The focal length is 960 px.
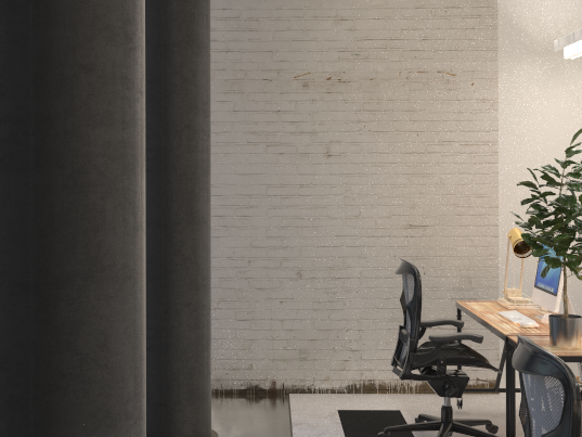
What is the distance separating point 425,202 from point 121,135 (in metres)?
4.67

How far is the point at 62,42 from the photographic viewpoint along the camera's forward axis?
249cm

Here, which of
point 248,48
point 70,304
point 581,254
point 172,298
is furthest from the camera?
point 248,48

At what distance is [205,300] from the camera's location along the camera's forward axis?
5.77m

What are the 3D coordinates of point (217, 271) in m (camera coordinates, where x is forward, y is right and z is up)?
(7.04, -0.54, -0.39)

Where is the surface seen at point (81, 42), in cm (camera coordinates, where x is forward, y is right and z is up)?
(251, -56, 47)

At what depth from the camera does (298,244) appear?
7048 millimetres

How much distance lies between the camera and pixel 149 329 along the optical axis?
5.64 m

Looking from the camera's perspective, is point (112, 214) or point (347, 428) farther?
point (347, 428)

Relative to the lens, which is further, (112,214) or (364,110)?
(364,110)

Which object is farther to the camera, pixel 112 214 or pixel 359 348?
pixel 359 348

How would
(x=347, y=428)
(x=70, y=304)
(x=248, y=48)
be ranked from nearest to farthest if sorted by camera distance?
(x=70, y=304) → (x=347, y=428) → (x=248, y=48)

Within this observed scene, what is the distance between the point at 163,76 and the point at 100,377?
3.24 metres

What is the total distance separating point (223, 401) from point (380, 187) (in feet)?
6.25

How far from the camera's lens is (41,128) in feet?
8.17

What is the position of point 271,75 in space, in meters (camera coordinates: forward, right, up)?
(6.99, -0.14, 1.05)

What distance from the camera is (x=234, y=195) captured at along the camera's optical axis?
23.0 ft

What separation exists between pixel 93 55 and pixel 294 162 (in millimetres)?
4518

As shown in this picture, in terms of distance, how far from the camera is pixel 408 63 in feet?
23.0

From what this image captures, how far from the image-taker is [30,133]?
2488 millimetres

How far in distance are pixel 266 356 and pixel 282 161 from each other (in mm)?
1430

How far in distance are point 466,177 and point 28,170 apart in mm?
4966

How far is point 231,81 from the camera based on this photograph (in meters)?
6.98
